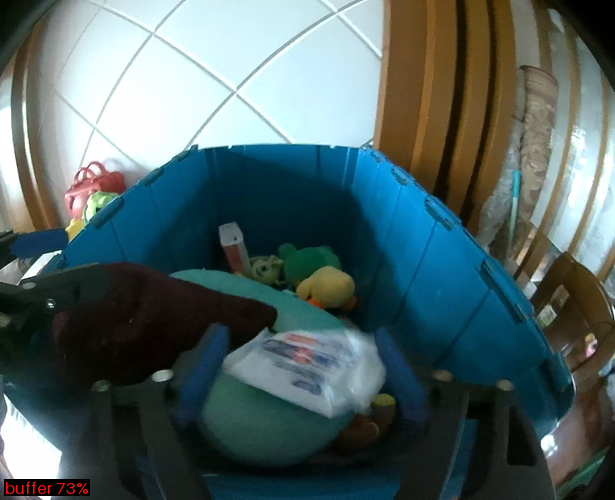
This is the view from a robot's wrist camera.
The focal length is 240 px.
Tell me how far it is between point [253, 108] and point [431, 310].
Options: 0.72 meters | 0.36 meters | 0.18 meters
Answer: 0.72 meters
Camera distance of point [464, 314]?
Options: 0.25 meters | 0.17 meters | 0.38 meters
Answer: 0.17 meters
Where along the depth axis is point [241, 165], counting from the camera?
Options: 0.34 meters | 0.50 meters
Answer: 0.50 meters
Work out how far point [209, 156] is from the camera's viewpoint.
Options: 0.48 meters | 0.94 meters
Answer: 0.48 meters
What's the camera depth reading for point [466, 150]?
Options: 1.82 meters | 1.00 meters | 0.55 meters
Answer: 0.55 meters
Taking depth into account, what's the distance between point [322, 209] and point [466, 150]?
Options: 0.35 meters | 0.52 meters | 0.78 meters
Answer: 0.52 meters
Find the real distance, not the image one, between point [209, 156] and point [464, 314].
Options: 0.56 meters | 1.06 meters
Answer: 0.56 meters
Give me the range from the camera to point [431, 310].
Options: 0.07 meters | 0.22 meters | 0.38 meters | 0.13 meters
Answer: 0.22 meters
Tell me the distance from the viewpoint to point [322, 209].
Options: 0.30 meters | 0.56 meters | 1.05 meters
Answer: 0.56 meters
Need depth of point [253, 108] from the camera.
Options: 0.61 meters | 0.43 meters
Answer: 0.61 meters
